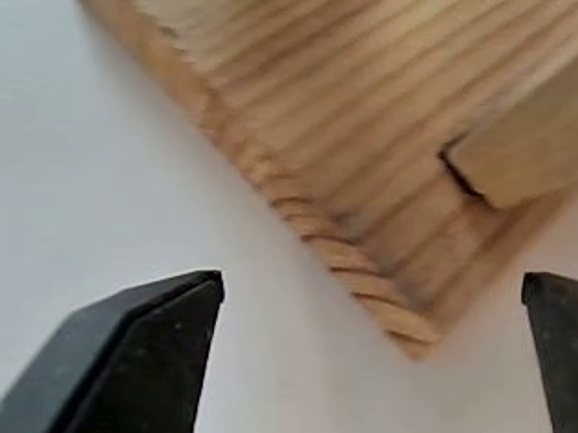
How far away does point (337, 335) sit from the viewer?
130 mm

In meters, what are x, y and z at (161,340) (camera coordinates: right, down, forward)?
(-0.017, 0.017, 0.081)

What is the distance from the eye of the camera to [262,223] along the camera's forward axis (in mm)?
141

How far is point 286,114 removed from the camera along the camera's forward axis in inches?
5.44

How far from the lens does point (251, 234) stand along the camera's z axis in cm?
14.0

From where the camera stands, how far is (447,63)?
14.9 cm

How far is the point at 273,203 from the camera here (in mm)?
142

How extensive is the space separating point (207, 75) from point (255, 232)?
0.128ft

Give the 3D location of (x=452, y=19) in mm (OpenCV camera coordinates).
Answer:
(47, -56, 157)

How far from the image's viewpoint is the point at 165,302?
8.4 cm

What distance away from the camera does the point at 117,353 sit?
7.1 cm

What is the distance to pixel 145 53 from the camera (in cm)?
15.6

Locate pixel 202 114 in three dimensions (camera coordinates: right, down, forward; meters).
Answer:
(-0.021, -0.025, 0.149)

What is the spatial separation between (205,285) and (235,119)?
55 mm

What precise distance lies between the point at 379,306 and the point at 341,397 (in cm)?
2.3
